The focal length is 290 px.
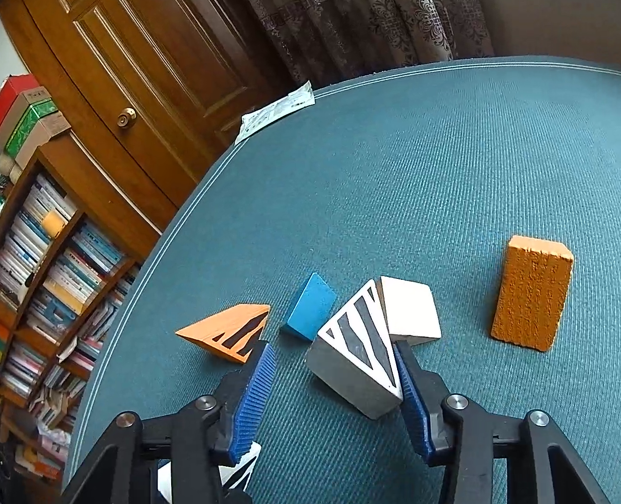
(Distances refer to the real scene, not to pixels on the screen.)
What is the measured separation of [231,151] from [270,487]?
437 millimetres

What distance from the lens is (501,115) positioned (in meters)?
0.184

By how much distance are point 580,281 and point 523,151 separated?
4.22 inches

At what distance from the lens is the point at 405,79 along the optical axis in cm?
30.3

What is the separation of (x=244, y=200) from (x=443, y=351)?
0.240 meters

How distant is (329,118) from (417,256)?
0.785 ft

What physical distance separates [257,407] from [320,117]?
1.094 ft

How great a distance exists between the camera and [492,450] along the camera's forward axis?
4.7 centimetres

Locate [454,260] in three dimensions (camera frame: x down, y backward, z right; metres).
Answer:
(0.004, -0.134, 0.074)

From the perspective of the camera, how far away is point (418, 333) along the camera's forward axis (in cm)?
11.1

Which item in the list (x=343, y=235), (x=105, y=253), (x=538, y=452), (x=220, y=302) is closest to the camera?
(x=538, y=452)

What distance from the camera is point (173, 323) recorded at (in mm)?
227

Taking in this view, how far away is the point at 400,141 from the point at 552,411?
220mm

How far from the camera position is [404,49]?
487mm

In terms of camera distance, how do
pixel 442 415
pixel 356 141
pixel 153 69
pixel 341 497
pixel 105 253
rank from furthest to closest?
pixel 105 253 > pixel 153 69 > pixel 356 141 > pixel 341 497 > pixel 442 415

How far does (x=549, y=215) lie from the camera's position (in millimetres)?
117

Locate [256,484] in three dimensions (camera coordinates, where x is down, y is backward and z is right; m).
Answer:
(0.116, -0.108, -0.030)

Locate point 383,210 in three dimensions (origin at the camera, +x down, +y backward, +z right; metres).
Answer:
(-0.027, -0.182, 0.047)

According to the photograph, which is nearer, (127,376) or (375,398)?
(375,398)

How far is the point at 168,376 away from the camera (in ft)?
0.621

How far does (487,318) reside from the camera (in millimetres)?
108

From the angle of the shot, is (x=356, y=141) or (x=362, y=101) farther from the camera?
(x=362, y=101)

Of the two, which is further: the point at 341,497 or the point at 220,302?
the point at 220,302
